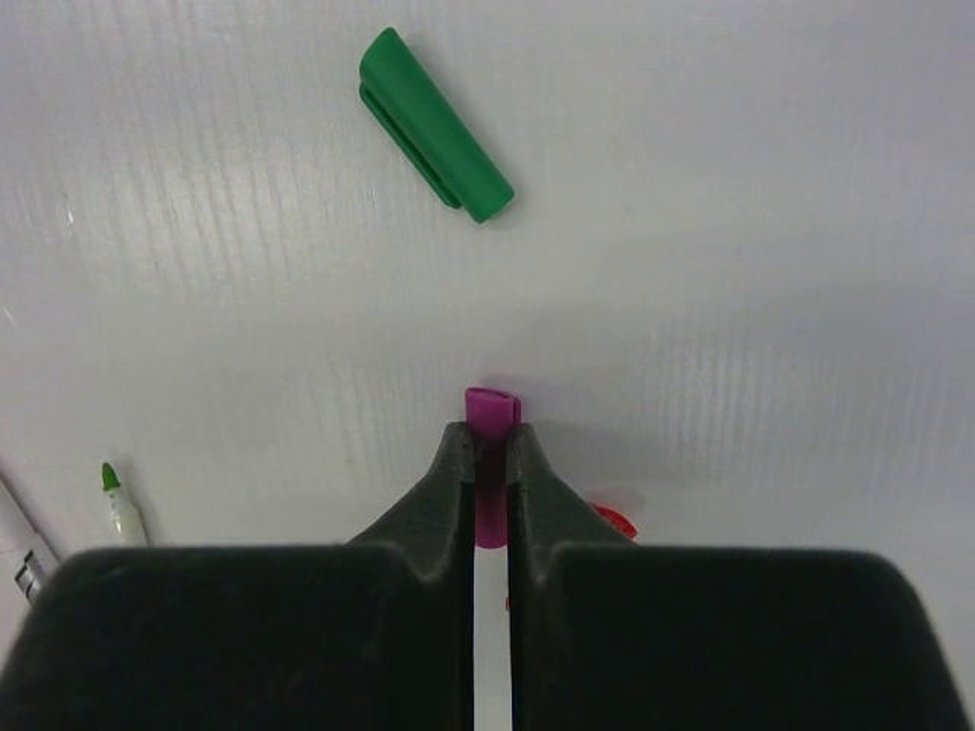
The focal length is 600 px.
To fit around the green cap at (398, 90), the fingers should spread 14 mm.
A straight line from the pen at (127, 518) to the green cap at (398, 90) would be 133 mm long.
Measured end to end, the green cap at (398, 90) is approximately 41 mm.
